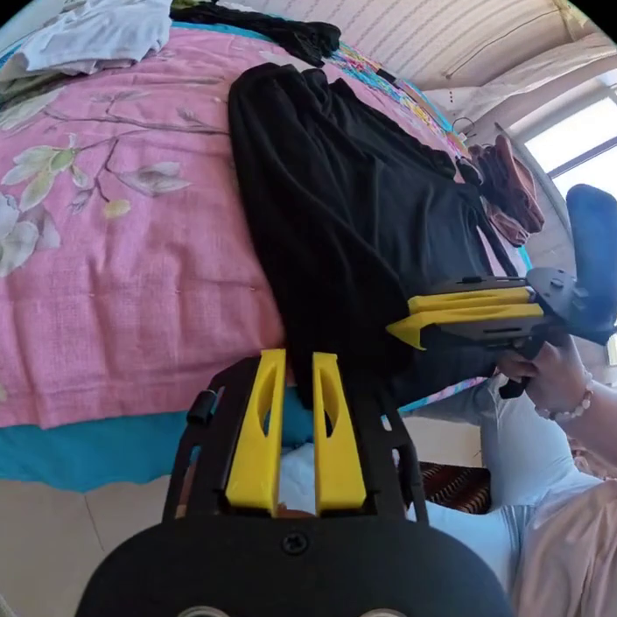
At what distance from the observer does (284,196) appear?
187mm

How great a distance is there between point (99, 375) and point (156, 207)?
0.12 meters

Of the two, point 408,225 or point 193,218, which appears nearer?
point 193,218

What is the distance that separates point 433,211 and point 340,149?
0.19 m

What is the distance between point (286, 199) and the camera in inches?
7.33

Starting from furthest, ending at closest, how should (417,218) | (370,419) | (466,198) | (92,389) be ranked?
(466,198) > (417,218) > (92,389) > (370,419)

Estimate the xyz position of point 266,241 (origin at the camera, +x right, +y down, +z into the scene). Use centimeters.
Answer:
(-3.0, -4.9, 17.6)

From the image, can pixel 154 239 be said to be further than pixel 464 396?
No

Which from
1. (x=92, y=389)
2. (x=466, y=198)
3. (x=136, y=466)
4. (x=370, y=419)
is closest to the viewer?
(x=370, y=419)

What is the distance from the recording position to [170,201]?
15.5 cm

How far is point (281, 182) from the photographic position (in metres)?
0.19

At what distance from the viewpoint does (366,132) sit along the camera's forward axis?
35.4 cm

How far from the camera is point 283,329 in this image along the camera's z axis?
169 millimetres

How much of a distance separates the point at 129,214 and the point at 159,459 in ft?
0.58

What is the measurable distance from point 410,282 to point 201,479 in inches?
9.93

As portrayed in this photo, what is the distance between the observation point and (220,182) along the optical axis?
0.18 metres

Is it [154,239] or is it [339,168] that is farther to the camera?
[339,168]

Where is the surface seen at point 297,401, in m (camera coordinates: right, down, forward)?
(-0.008, 0.070, 0.178)

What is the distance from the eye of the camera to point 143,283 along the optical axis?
0.13 metres

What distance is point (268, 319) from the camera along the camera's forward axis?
0.17 m

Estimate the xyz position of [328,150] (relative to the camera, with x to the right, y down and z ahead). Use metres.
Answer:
(0.024, -0.190, 0.265)

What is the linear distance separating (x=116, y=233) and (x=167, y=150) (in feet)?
0.30

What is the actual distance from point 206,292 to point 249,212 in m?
0.07
